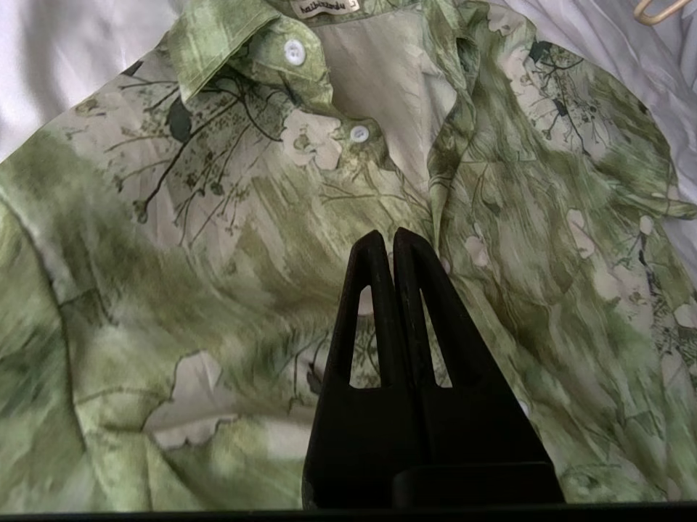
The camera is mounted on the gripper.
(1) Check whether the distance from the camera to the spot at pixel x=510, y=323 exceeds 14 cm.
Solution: yes
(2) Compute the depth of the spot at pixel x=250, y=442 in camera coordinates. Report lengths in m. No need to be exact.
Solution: Seen from the camera, the spot at pixel x=250, y=442 lies at a depth of 0.19 m.
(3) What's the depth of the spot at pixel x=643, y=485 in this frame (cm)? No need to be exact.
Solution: The estimated depth of the spot at pixel x=643, y=485 from the camera is 29 cm.
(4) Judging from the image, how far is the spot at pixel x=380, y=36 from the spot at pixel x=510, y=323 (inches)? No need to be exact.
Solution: Measured in 3D, the distance from the spot at pixel x=380, y=36 to the spot at pixel x=510, y=323 is 9 in.
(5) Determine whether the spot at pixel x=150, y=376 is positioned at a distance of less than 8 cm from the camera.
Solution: no
